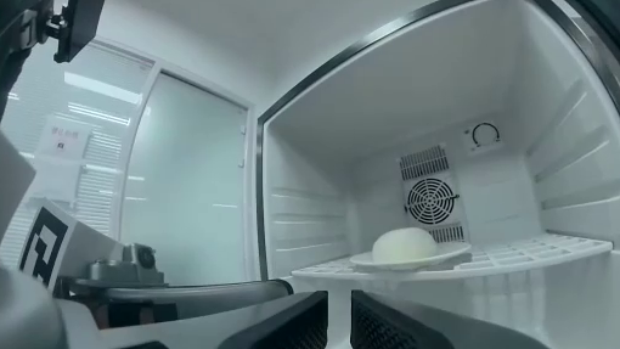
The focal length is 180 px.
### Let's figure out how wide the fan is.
Roughly 0.081 m.

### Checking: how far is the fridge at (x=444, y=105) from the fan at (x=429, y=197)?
Roughly 0.154 m.

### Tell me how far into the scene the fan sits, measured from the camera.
Roughly 0.300 m.

